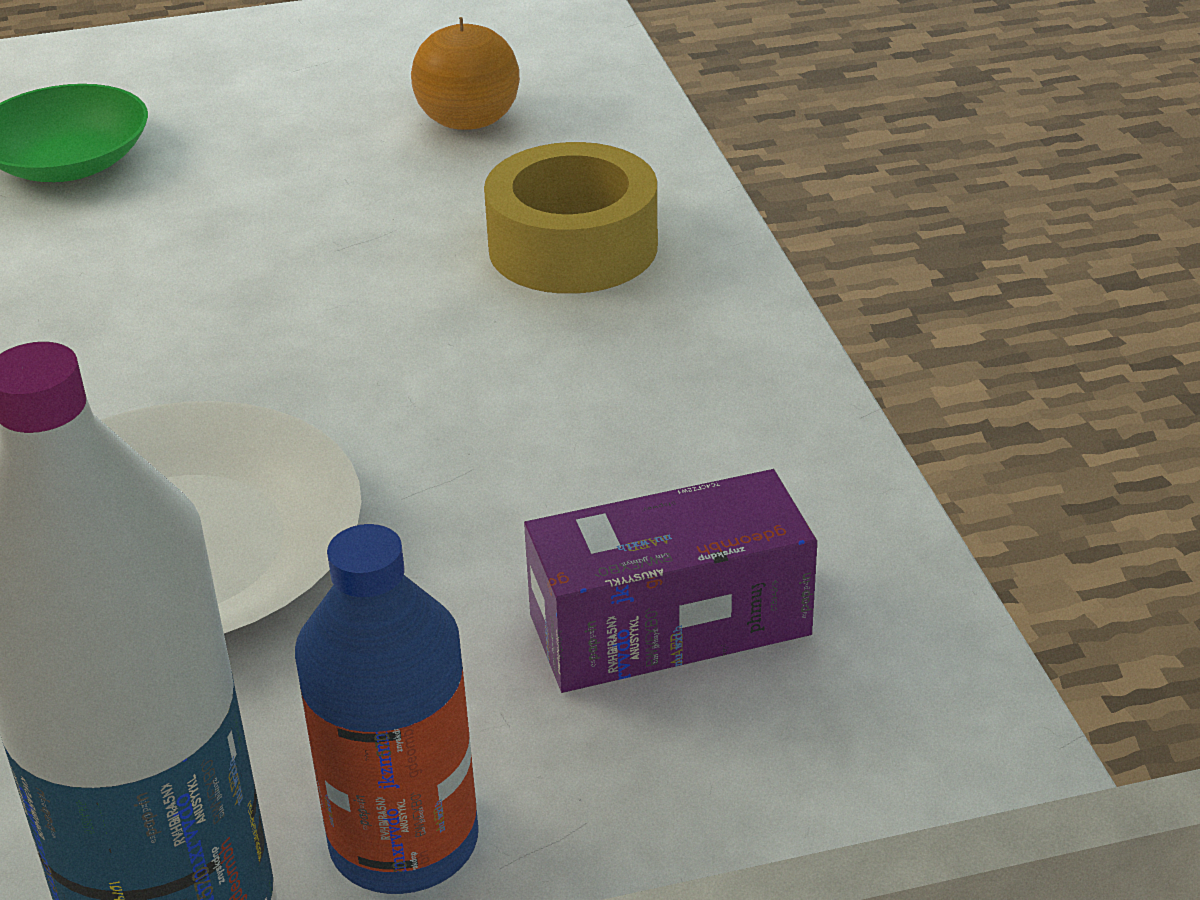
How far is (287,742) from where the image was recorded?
917mm

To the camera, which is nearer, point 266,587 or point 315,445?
point 266,587

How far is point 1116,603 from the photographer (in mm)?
2246

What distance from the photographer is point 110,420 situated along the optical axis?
1.088m

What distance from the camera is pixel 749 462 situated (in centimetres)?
107.9

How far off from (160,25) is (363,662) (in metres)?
0.933

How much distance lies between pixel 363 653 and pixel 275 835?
0.151 metres

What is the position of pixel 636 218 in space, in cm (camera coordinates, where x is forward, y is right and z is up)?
(120.9, 2.3, 14.7)

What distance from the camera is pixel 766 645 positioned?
96.0cm

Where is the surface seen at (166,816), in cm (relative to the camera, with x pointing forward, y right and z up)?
(70.8, -16.2, -13.7)

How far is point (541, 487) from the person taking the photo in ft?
3.497

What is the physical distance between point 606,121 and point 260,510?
487 millimetres

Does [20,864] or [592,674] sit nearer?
[20,864]

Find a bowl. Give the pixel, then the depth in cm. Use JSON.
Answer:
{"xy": [68, 131], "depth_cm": 140.1}

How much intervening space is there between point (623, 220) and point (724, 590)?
350 millimetres

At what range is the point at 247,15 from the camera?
1562 millimetres

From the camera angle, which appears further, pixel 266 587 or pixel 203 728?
pixel 266 587

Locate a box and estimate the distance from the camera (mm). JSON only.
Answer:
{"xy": [670, 579], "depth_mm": 913}

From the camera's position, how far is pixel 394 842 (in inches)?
32.34
